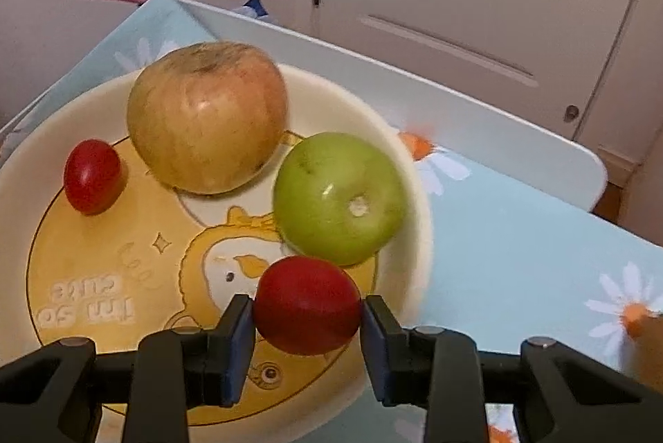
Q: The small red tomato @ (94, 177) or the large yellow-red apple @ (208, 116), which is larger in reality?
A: large yellow-red apple
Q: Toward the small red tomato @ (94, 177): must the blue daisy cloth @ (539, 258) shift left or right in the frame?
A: left
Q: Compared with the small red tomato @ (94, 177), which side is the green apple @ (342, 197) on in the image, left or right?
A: right
